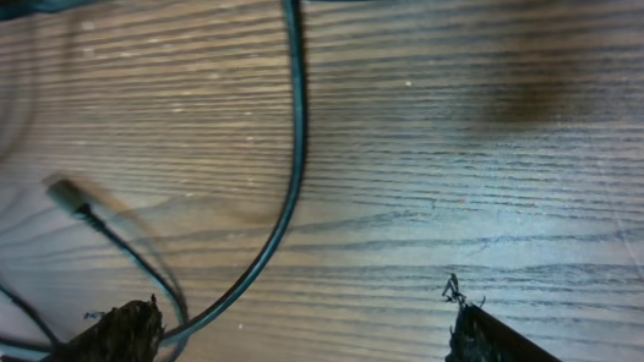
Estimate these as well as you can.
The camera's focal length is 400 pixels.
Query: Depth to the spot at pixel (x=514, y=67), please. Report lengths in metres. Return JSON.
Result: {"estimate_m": 0.110}
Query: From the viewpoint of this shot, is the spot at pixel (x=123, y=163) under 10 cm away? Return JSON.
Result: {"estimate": false}
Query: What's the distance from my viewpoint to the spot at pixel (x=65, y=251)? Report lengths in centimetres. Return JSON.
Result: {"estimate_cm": 24.8}
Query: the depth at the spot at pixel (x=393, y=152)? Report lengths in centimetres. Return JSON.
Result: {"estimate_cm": 13.5}
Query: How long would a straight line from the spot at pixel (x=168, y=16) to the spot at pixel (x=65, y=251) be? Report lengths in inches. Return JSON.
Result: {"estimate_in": 7.3}
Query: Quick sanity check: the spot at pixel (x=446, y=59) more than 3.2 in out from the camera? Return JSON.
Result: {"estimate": true}
